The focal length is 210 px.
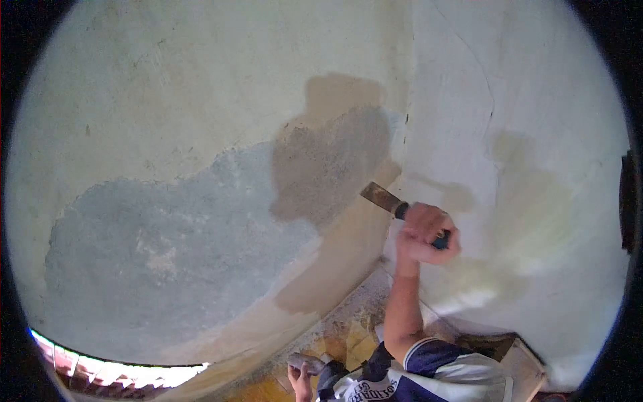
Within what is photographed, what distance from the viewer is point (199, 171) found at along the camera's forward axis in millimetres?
195

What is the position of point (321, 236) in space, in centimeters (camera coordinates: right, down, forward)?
(-0.1, 8.4, 50.2)

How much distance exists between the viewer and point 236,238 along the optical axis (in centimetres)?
29.8

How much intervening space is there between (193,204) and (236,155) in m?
0.079

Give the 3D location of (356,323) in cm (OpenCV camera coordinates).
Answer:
(25.7, 89.8, 132.7)

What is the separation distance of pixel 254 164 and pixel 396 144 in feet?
1.256

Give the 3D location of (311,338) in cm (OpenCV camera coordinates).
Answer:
(-7.9, 100.3, 127.5)

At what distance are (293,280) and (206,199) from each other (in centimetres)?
40.6

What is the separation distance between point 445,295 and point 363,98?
3.524 ft

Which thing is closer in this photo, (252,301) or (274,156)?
(274,156)

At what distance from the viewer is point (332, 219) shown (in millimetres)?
485

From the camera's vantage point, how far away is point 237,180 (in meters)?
0.240

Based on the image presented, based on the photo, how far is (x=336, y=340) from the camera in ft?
4.177

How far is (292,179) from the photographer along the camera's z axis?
309 mm

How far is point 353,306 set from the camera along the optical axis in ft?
4.503

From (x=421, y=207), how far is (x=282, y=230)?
24.2 centimetres

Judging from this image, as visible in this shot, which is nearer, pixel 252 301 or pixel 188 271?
pixel 188 271

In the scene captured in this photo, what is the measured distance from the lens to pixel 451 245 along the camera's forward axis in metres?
0.240

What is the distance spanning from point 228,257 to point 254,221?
82 mm

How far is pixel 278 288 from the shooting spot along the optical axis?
0.513 meters
